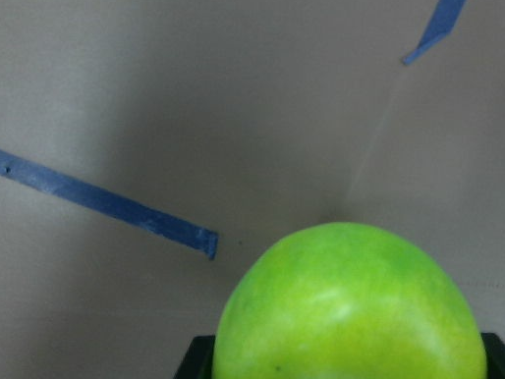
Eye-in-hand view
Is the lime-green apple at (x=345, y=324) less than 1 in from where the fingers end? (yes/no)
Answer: no
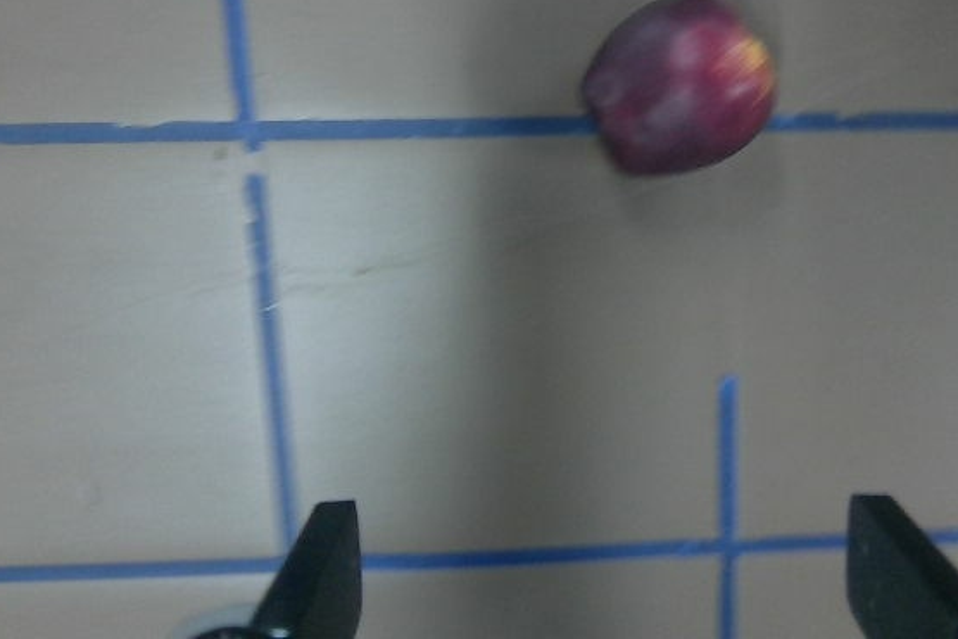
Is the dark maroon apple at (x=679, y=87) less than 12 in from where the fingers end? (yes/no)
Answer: yes
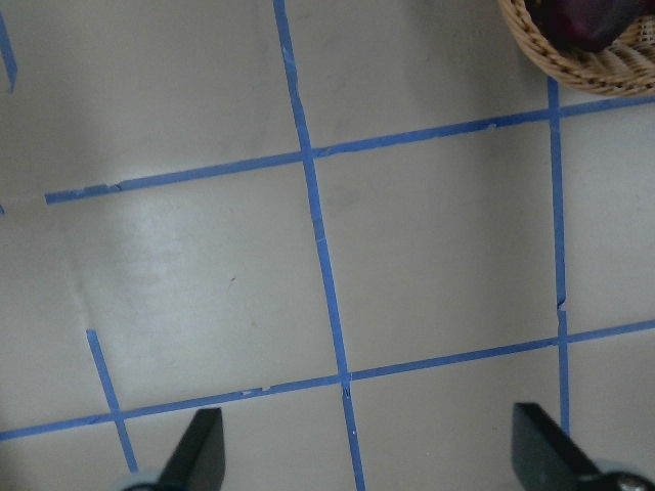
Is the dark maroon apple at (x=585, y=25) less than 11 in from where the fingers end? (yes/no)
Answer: no
